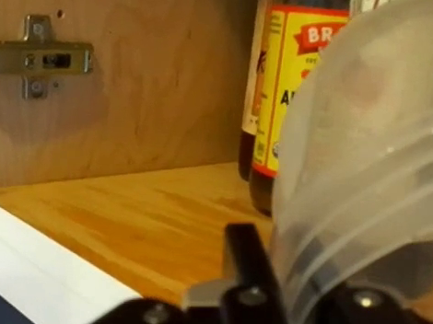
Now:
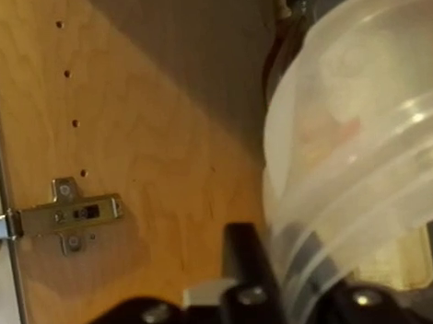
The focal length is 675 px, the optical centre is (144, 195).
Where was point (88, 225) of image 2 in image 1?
[55, 73]
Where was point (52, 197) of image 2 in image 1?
[24, 35]
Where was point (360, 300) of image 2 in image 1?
on the gripper
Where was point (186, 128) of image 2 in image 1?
out of view
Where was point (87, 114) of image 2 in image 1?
out of view
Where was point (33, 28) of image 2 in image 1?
out of view
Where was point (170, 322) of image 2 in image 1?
on the gripper
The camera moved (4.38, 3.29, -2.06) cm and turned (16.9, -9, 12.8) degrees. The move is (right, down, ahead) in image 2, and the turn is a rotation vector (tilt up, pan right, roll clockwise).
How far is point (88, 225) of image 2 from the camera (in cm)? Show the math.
Match in image 1: (55, 73)
Lens distortion: small
Without the rotation = (55, 73) rotated by (-16.9, 9, -12.8) degrees = (159, 283)
Disparity in x = 159 - 88 = 71 px
Pixels from centre = 159 - 144 = 15 px
Depth = (focal length * move right - pixels from centre * move ahead) / disparity = (675 * 4.38 - 15 * (-2.06)) / 71 = (2956.5 - (-30.9)) / 71 = 2987.4 / 71 = 42.1 cm
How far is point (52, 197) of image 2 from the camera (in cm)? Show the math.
Match in image 1: (24, 35)
Lens distortion: small
Without the rotation = (24, 35) rotated by (-16.9, 9, -12.8) degrees = (123, 254)
Disparity in x = 123 - 52 = 71 px
Pixels from centre = 123 - 144 = -21 px
Depth = (focal length * move right - pixels from centre * move ahead) / disparity = (675 * 4.38 - (-21) * (-2.06)) / 71 = (2956.5 - 43.26) / 71 = 2913.24 / 71 = 41.0 cm
